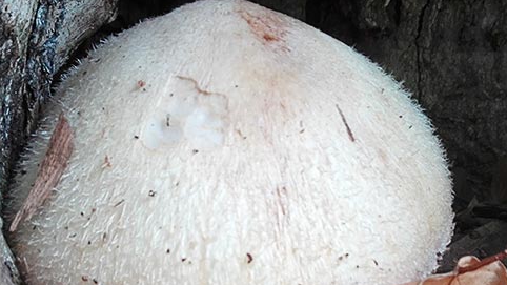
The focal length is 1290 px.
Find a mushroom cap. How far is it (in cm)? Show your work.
Pixel: (224, 184)
Edges: (13, 225), (439, 146)
Apparent size = √((439 − 13)² + (225 − 146)²) = 433 px
Real size ≈ 9.6 cm
Distance = focal length × real size / apparent size = 1290 × 9.6 / 433 = 28.6 cm
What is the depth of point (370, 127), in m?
0.29
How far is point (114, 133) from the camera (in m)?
0.29
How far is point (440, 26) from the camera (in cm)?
37.6
